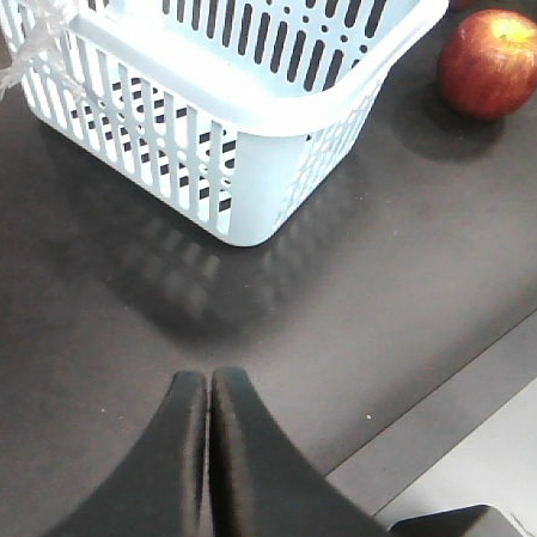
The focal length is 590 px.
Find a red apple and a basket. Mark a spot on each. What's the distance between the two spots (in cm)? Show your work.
Red apple: pixel (494, 56), depth ≈ 43.5 cm
Basket: pixel (226, 104), depth ≈ 27.4 cm
Difference across the image ≈ 21.6 cm
Depth difference = 43.5 - 27.4 = 16.1 cm
Distance = sqrt(difference across the image^2 + depth difference^2) = sqrt(21.6^2 + 16.1^2) = 26.9 cm
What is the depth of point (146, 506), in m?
0.071
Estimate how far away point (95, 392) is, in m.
0.347
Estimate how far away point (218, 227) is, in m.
0.389
